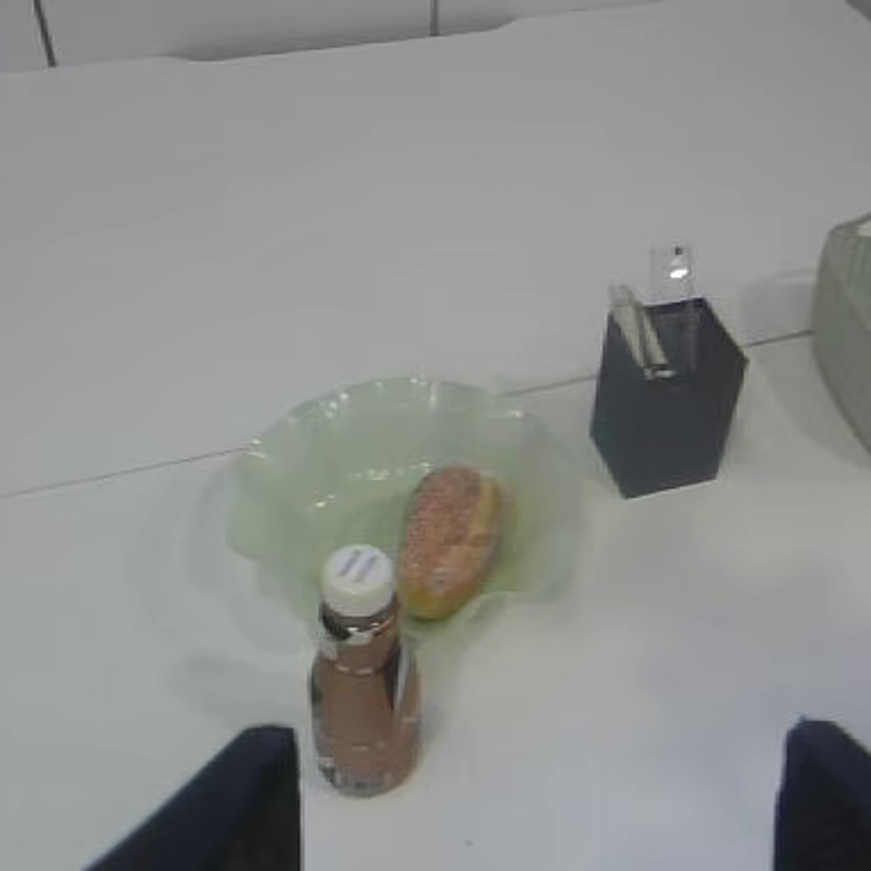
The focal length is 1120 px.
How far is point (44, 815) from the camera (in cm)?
59.3
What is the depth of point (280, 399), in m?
0.82
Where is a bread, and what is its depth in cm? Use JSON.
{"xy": [453, 512], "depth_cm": 67.0}
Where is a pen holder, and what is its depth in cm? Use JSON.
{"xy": [669, 380], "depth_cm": 70.5}
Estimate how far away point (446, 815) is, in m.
0.60
